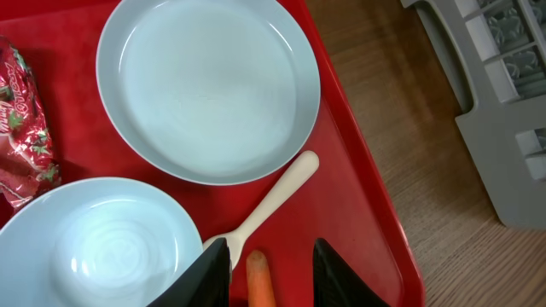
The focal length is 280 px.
Q1. To get the candy wrapper at pixel 29,165 over to the red tray at pixel 338,210, would it have to go right or left in the image?
A1. right

Q2. Camera-relative depth: does the candy wrapper at pixel 29,165 move closer or farther to get to the red tray at pixel 338,210?
A2. farther

